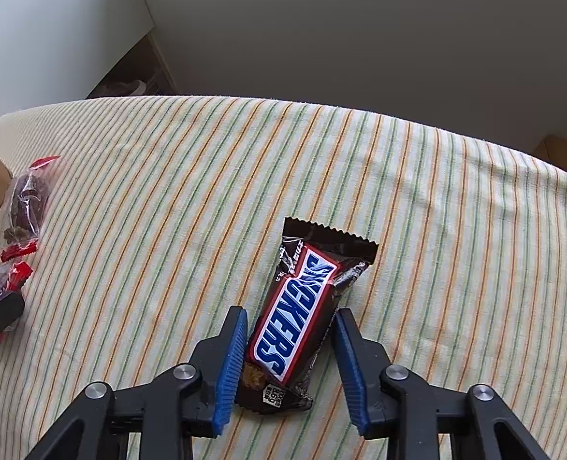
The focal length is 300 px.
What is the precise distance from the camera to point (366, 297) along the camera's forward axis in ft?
0.384

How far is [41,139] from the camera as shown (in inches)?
7.92

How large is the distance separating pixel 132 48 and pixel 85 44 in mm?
205

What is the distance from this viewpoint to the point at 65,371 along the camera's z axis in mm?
113

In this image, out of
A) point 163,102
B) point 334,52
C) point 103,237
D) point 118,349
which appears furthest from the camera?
point 334,52

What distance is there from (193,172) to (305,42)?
489mm

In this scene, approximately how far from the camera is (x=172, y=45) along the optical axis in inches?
22.29

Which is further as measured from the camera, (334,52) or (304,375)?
(334,52)

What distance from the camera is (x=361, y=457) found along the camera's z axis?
89 millimetres

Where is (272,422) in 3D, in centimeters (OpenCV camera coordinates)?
(-0.4, 7.5, 9.9)

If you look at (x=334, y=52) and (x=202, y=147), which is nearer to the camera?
(x=202, y=147)

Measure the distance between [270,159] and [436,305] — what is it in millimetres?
106

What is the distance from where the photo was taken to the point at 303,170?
0.147 meters

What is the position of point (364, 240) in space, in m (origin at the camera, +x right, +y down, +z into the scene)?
(0.029, 0.004, 0.106)

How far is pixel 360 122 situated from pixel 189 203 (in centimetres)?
10.3

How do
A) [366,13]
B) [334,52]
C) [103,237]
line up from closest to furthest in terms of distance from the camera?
1. [103,237]
2. [366,13]
3. [334,52]

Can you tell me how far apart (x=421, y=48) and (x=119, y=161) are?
1.723 ft

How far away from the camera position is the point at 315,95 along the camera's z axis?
2.024 feet

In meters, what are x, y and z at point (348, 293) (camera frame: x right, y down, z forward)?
(0.027, 0.026, 0.119)

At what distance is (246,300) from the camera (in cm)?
12.2

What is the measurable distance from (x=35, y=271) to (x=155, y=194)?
0.331 ft

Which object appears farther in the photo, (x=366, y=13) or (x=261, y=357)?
(x=366, y=13)

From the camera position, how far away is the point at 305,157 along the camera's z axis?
15.0 centimetres
